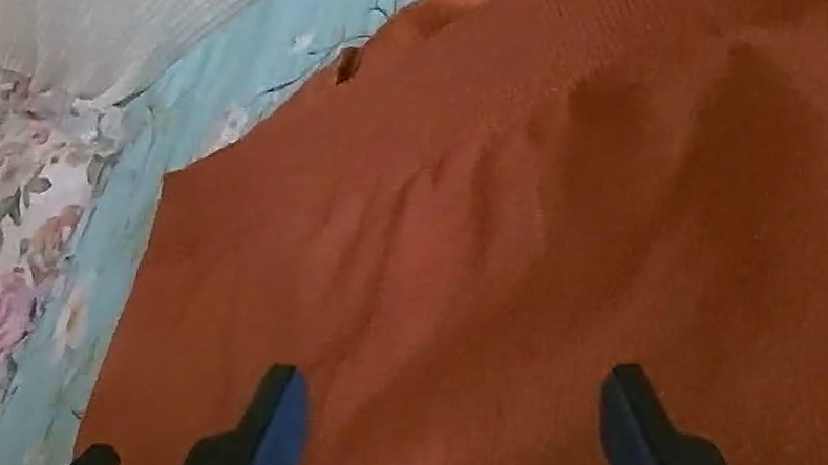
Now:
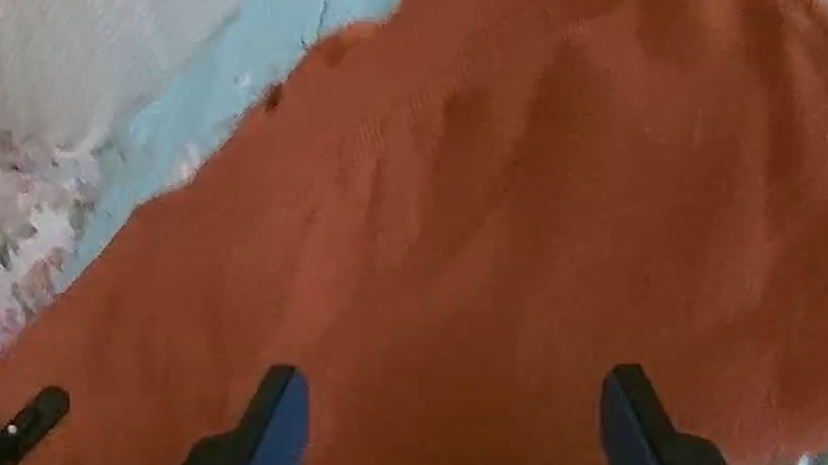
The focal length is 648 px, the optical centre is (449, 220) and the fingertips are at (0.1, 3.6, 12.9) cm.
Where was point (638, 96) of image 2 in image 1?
out of view
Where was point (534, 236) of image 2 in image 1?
[699, 267]
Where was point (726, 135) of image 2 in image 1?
out of view
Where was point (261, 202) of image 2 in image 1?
[334, 182]
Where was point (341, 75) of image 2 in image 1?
[437, 48]
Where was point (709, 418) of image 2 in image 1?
out of view
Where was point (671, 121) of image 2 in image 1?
out of view
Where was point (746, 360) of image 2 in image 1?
out of view
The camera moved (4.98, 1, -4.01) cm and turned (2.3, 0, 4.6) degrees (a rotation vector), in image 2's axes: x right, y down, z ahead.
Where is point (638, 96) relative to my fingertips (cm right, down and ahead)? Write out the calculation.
Same point in image 1: out of view, so can't triangulate
Depth by eye ≈ 19.2 cm
Right of the camera ≈ 5.8 cm
Down from the camera ≈ -3.9 cm
From the fingertips = (right, down, depth) − fingertips = (5.8, -3.9, 19.2) − (0.1, 3.6, 12.9) = (5.7, -7.5, 6.3) cm
Between the fingers? no
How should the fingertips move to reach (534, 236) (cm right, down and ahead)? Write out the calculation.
Same point in image 1: (699, 267)
Lens distortion: too large to triangulate
Depth by eye ≈ 20.2 cm
Right of the camera = (x − centre x) × depth ÷ focal length = (534 − 449) × 20.2 ÷ 648 = 2.6 cm
Down from the camera = (y − centre y) × depth ÷ focal length = (236 − 220) × 20.2 ÷ 648 = 0.5 cm
From the fingertips = (right, down, depth) − fingertips = (2.6, 0.5, 20.2) − (0.1, 3.6, 12.9) = (2.5, -3.1, 7.3) cm
Between the fingers? no
